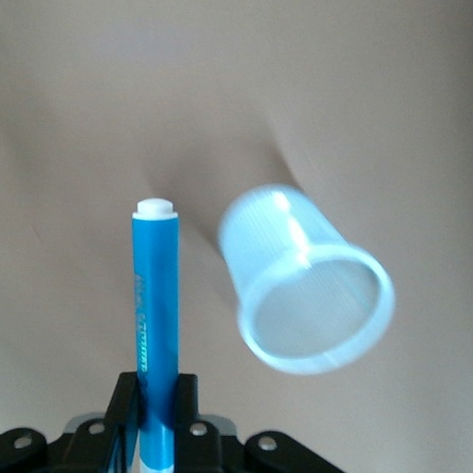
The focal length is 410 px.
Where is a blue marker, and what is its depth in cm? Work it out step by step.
Position in the image: (156, 221)
Edges: (136, 351), (177, 351)
Apparent size = 177 - 136 = 41 px
True size ≈ 1.4 cm
Depth = focal length · true size / apparent size = 410 · 1.4 / 41 = 14.0 cm
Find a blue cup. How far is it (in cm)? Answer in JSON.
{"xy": [314, 295], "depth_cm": 30.6}
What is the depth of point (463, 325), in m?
0.39
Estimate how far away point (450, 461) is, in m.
0.51
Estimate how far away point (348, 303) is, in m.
0.28
